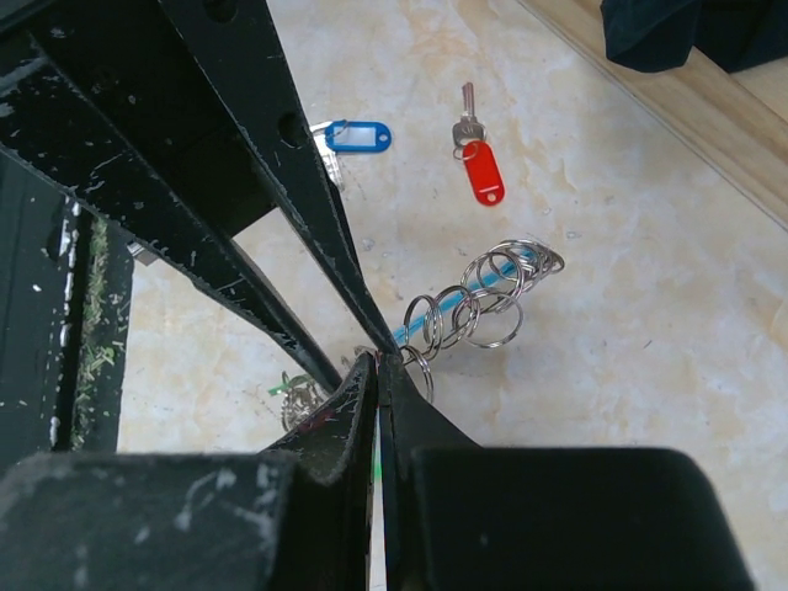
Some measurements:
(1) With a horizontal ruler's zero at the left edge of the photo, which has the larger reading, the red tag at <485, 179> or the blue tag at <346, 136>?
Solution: The red tag
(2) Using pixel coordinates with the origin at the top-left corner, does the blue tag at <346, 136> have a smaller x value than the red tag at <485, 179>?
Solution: Yes
